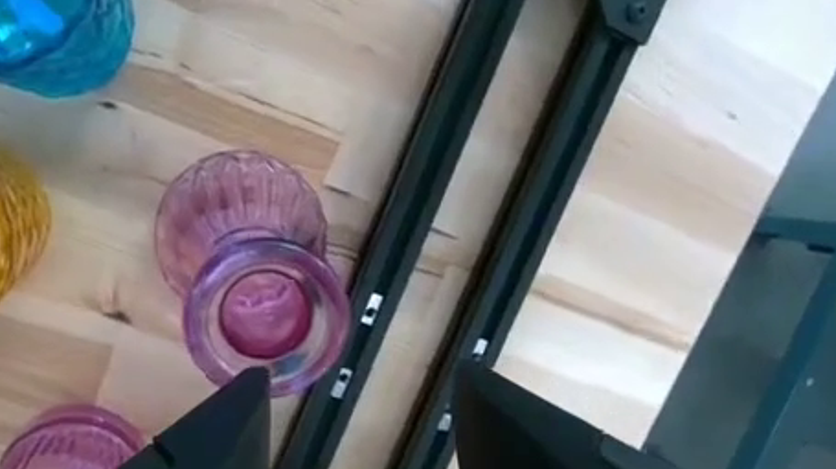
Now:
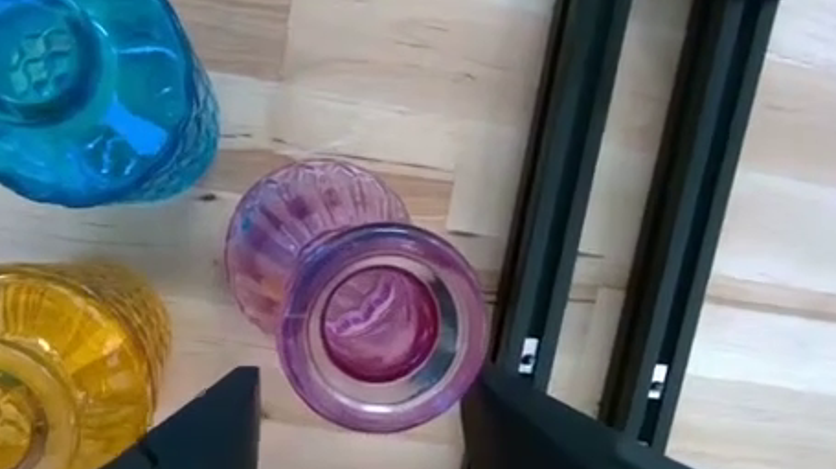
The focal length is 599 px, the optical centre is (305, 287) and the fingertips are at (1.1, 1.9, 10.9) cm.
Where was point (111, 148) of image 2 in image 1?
[2, 20]
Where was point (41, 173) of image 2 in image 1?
out of view
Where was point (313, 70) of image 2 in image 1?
[230, 10]
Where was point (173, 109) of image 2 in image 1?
[72, 0]
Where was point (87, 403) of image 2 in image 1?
out of view
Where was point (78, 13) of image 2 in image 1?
out of view
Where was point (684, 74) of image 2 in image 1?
[553, 94]
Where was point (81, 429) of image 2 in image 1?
out of view
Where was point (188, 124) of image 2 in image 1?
[84, 19]
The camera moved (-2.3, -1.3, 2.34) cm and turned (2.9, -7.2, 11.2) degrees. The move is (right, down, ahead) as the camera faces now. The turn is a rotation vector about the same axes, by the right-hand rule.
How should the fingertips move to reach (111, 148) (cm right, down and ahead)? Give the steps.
Same point in image 1: (2, 20)
Lens distortion: small
With the camera's turn undone = (2, 20) rotated by (-2.9, 7.2, -11.2) degrees = (56, 121)
Disparity in x = 56 − 111 = -55 px
Pixels from centre = 56 − 305 = -249 px
Depth = (focal length × move right − pixels from centre × move ahead) ÷ disparity = (599 × (-2.3) − (-249) × 2.34) ÷ (-55) = (-1377.7 − (-582.66)) ÷ (-55) = -795.04 ÷ (-55) = 14.5 cm
Right of the camera = (x − centre x) × depth ÷ focal length = (111 − 305) × 14.5 ÷ 599 = -4.7 cm
Down from the camera = (y − centre y) × depth ÷ focal length = (148 − 287) × 14.5 ÷ 599 = -3.4 cm
From the fingertips = (right, down, depth) − fingertips = (-4.7, -3.4, 14.5) − (1.1, 1.9, 10.9) = (-5.8, -5.3, 3.6) cm
If I closed now, would that point be between the fingertips? no
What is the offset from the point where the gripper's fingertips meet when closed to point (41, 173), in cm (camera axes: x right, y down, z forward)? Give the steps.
Same point in image 1: out of view, so can't triangulate
Depth ≈ 14.2 cm
Right of the camera = (x − centre x) × depth ÷ focal length = (41 − 305) × 14.2 ÷ 599 = -6.3 cm
Down from the camera = (y − centre y) × depth ÷ focal length = (173 − 287) × 14.2 ÷ 599 = -2.7 cm
From the fingertips = (right, down, depth) − fingertips = (-6.3, -2.7, 14.2) − (1.1, 1.9, 10.9) = (-7.4, -4.6, 3.3) cm
If I closed now, would that point be between the fingertips? no
